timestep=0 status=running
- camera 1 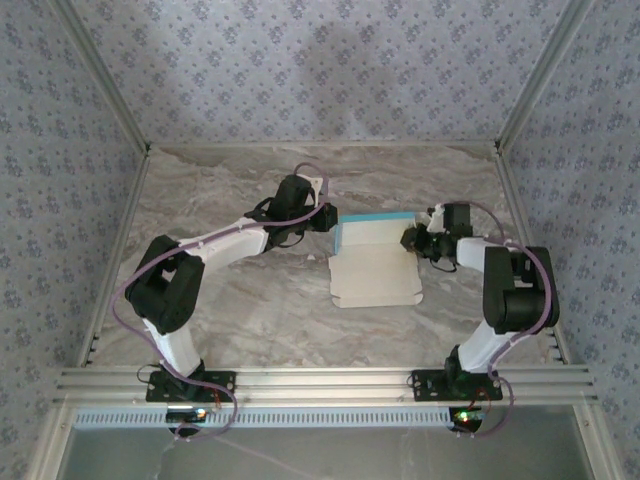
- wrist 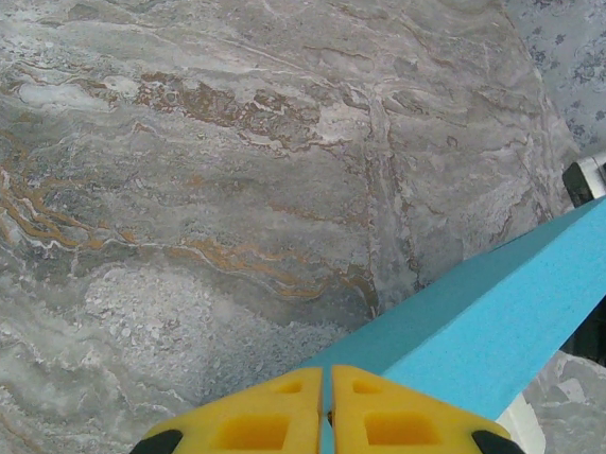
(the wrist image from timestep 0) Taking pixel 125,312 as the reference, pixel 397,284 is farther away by 8.4 centimetres.
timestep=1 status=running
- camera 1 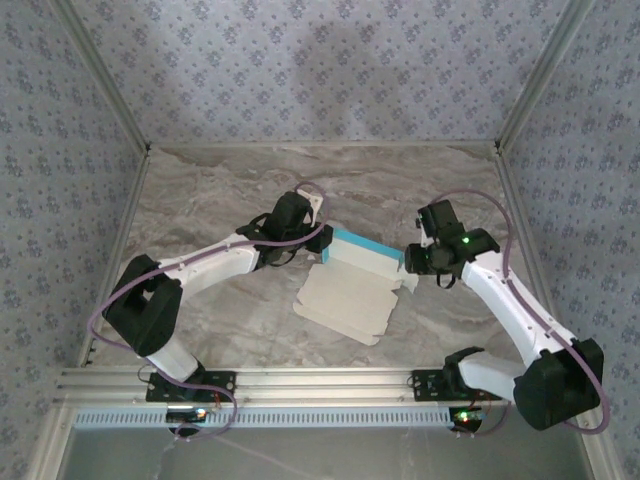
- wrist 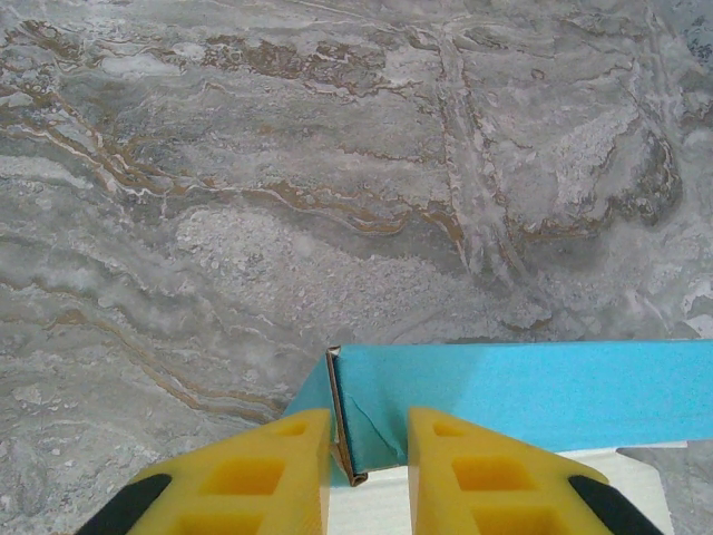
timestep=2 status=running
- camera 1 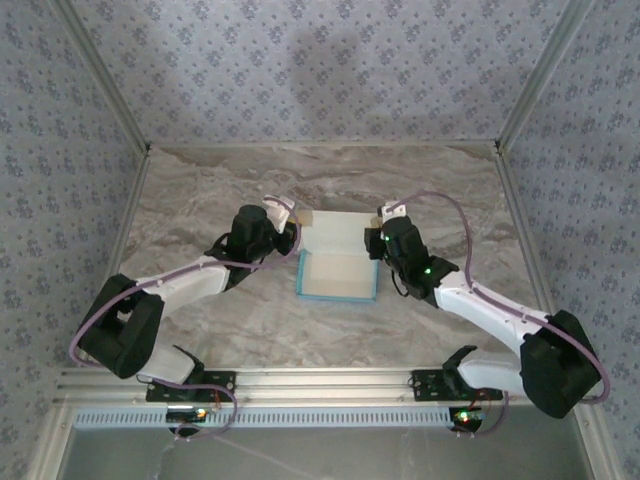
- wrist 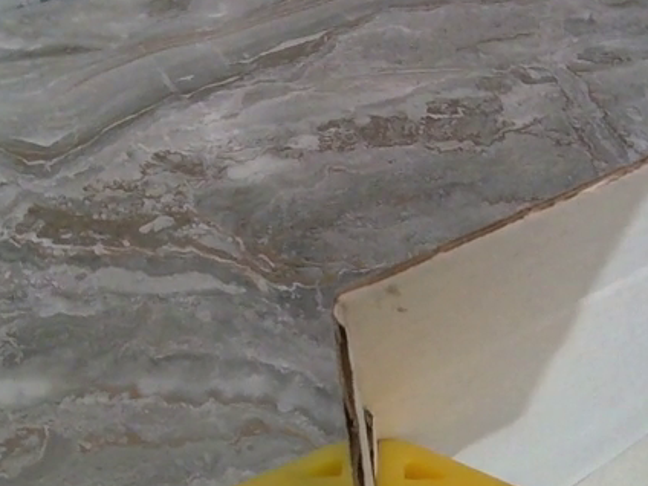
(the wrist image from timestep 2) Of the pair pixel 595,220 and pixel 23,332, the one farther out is pixel 23,332.
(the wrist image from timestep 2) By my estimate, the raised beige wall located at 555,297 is 9.0 centimetres from the camera.
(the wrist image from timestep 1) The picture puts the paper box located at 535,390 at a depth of 11.1 centimetres.
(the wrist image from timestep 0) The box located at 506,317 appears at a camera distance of 13.6 centimetres.
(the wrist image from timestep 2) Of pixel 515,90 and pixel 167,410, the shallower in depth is pixel 167,410.
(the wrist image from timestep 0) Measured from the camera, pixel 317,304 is 24.7 centimetres away.
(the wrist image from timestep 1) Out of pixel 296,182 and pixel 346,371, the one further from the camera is pixel 296,182.
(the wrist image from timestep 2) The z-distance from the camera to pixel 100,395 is 24.3 centimetres.
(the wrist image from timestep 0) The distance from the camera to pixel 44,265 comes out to 18.8 centimetres.
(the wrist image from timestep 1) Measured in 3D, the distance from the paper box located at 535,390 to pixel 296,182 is 18.1 centimetres.
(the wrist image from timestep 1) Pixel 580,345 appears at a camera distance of 11.9 centimetres.
